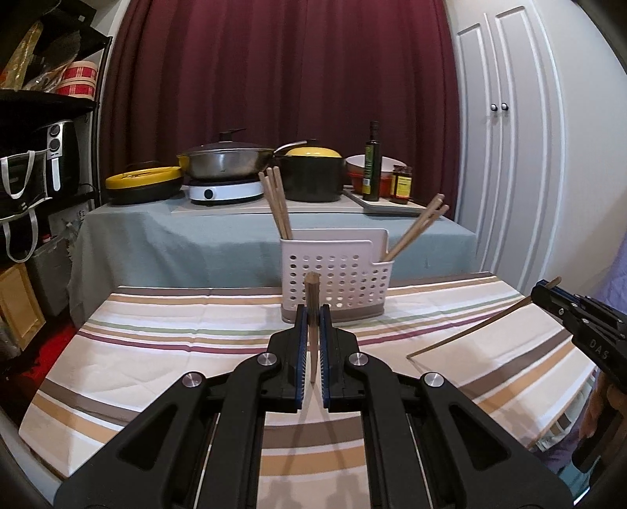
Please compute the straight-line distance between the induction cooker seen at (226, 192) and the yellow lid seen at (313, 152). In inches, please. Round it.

11

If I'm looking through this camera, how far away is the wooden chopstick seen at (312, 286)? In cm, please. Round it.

11

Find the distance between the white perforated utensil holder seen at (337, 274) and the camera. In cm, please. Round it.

37

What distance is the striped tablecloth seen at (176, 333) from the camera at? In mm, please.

337

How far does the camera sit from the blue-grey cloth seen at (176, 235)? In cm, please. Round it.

55

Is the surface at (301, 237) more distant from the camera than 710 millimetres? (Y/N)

N

